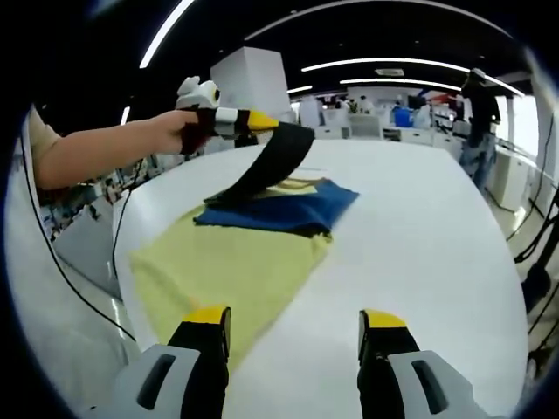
The spot at pixel x=306, y=125 vs the spot at pixel x=233, y=272, which is nearer the lens?
Answer:
spot at pixel x=233, y=272
Is it the spot at pixel x=317, y=362 or the spot at pixel x=198, y=206 that's closer to the camera?
Answer:
spot at pixel x=317, y=362
Give me the depth of the spot at pixel x=256, y=203. I need it in inches. Leave out the unit.
Answer:
14.6
From the viewpoint of this shot, is the spot at pixel x=317, y=181 under 7.3 inches away?
Answer:
Nope
Let me know the depth of the spot at pixel x=336, y=192. I need it in inches. Leave out the unit.
Answer:
13.9
Find the real distance, not the image one, between the spot at pixel x=336, y=192 and the spot at pixel x=233, y=272. I need it in inches. Leave out the unit.
Answer:
9.6
